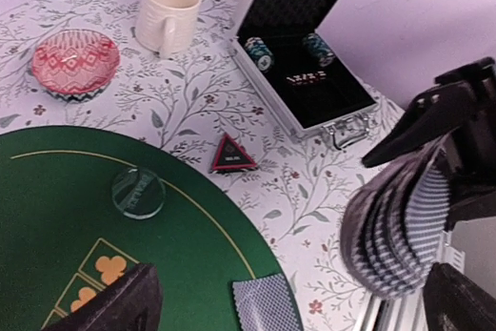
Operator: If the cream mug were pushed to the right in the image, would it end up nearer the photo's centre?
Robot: Yes.
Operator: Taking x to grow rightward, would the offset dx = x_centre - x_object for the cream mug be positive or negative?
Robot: Positive.
